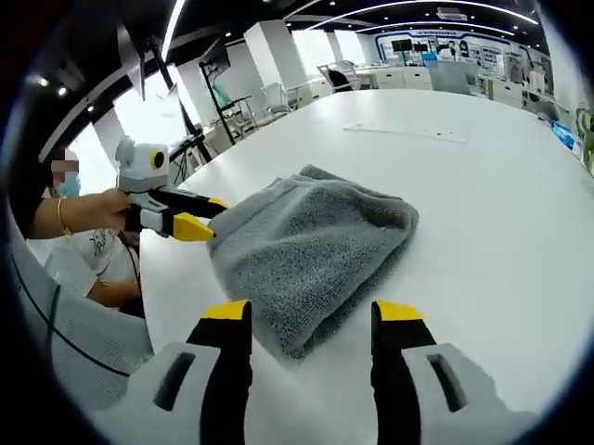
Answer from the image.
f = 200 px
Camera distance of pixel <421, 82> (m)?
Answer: ~1.709 m.
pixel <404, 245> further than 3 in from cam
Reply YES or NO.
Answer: YES.
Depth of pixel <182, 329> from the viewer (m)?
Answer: ~0.173 m.
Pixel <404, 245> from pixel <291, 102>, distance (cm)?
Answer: ~430.3 cm.
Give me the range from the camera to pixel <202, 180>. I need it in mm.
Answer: ~528 mm.
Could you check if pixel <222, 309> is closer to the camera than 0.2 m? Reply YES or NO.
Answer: YES.
